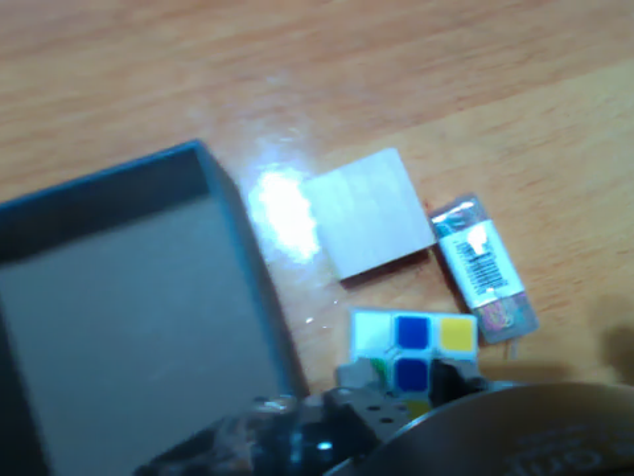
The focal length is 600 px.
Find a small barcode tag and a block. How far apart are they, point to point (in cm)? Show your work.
Small barcode tag: pixel (482, 286), depth ≈ 34.2 cm
Block: pixel (370, 216), depth ≈ 34.5 cm
Gap in the image plane ≈ 7.5 cm
Depth gap = 34.5 - 34.2 = 0.3 cm
Distance = √(gap in the image plane² + depth gap²) = √(7.5² + 0.3²) = 7.5 cm
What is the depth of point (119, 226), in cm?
39.1
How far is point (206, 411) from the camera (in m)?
0.382
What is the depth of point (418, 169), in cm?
39.5
